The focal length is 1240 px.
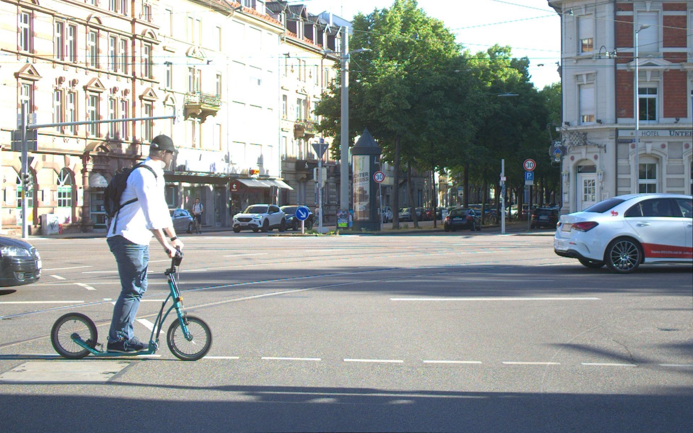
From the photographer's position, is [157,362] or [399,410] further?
[157,362]

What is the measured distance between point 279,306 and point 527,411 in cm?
743

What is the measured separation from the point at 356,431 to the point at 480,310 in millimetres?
7990

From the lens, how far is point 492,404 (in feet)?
29.2

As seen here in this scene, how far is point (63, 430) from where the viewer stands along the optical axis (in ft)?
25.0

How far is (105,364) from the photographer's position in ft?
34.1

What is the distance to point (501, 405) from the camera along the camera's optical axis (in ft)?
29.3

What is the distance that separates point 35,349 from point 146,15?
64371mm

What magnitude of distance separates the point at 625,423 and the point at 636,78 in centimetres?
5109

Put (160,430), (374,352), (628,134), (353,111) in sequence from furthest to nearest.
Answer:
1. (353,111)
2. (628,134)
3. (374,352)
4. (160,430)

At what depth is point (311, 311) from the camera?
15256 mm

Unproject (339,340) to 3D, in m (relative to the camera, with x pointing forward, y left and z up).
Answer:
(12.34, 0.04, -1.28)

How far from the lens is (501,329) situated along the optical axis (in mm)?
13569

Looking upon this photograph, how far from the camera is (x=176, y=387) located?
922 cm

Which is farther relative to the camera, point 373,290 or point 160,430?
point 373,290

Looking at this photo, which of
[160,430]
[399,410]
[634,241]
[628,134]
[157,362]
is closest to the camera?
[160,430]

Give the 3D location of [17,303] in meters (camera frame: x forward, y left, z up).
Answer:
(16.20, 4.28, -1.19)

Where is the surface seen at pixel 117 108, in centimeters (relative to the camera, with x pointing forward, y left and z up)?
(7021, 1285, 585)

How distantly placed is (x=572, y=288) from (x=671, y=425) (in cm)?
1091

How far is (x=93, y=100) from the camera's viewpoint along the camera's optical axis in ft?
222

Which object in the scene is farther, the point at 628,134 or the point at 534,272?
the point at 628,134

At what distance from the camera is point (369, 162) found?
65.2 metres

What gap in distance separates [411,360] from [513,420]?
2.83 metres
